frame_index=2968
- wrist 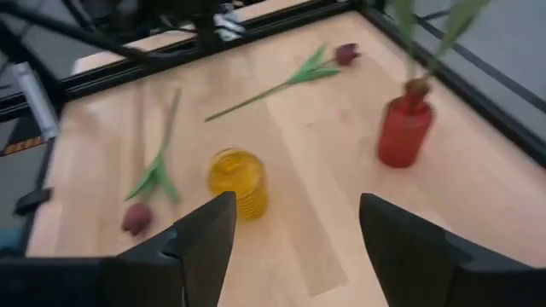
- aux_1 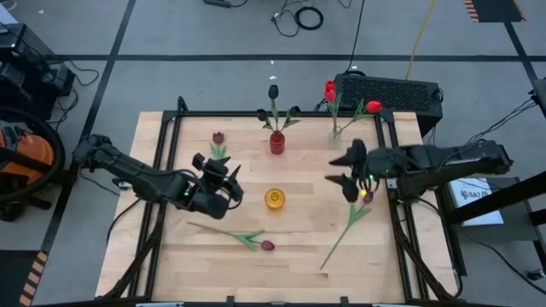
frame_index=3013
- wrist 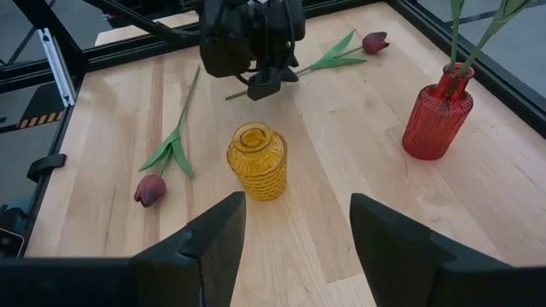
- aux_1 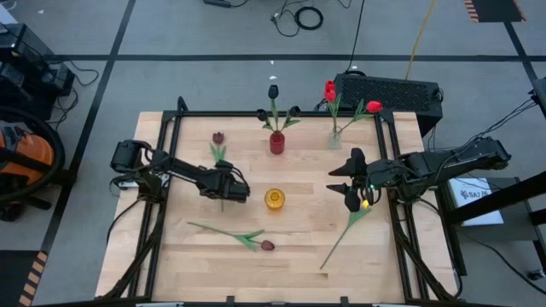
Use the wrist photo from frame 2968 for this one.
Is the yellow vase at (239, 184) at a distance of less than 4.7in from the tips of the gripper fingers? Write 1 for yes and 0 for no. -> 0
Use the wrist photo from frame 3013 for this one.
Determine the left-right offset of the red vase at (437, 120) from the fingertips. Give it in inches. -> About 7.1in to the right.
